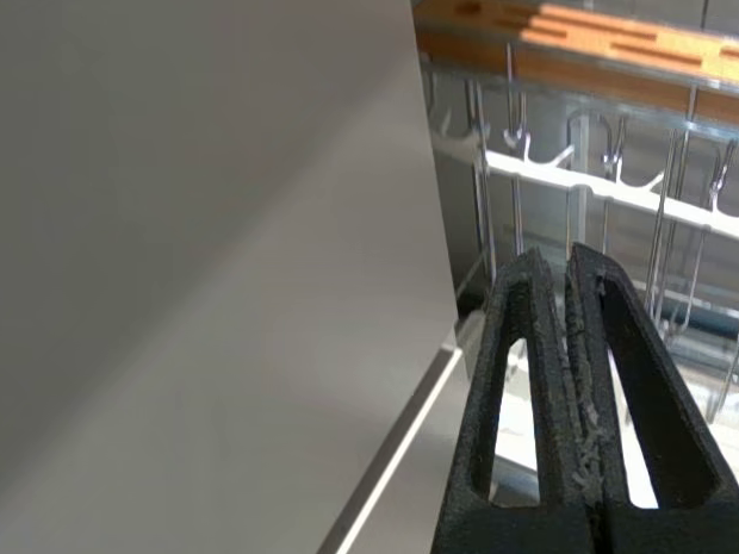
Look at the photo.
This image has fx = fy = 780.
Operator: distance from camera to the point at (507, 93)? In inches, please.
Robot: about 22.2 inches
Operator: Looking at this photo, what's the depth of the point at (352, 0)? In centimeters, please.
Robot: about 31.0 centimeters
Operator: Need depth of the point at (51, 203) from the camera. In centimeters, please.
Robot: about 21.3 centimeters
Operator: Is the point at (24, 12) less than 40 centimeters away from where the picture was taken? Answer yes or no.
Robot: yes
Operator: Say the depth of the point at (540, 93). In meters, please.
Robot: about 0.540 meters
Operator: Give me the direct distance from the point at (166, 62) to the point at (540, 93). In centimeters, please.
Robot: about 36.2 centimeters
